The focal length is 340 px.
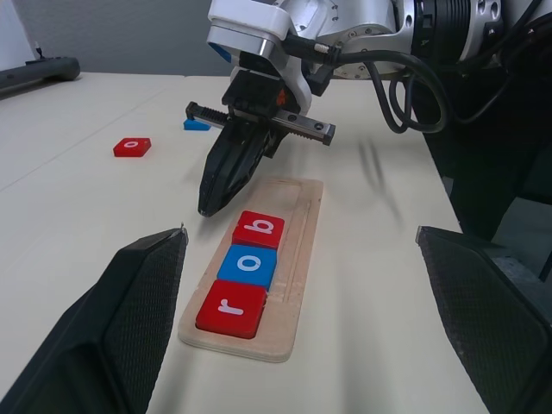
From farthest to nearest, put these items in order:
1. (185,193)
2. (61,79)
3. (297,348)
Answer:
(61,79), (185,193), (297,348)

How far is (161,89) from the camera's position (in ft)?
1.901

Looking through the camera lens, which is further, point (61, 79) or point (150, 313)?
point (61, 79)

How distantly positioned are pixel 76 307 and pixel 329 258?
0.601ft

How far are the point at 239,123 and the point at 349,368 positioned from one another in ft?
0.564

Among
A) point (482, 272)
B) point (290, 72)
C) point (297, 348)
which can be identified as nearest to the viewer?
point (482, 272)

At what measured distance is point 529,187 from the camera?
781 mm

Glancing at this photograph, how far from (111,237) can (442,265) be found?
0.226m

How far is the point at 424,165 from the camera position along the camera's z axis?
0.342 metres

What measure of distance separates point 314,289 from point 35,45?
928 mm

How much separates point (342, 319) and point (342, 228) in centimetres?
8.5

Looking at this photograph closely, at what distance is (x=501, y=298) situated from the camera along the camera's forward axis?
0.223 ft

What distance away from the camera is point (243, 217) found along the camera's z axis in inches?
9.35

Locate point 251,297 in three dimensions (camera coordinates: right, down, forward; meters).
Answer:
(-0.016, 0.050, 0.182)

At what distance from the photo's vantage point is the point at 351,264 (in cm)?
22.8

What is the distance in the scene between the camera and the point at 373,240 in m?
0.248

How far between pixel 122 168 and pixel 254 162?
0.166 meters

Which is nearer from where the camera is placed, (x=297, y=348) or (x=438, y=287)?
(x=438, y=287)

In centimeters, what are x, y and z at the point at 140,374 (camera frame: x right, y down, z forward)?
(-2.9, 3.5, 6.9)

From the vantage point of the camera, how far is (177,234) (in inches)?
3.93

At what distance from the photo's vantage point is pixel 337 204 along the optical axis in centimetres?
28.7

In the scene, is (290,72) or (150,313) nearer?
(150,313)

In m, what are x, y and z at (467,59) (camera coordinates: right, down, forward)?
(0.151, -0.117, 0.287)
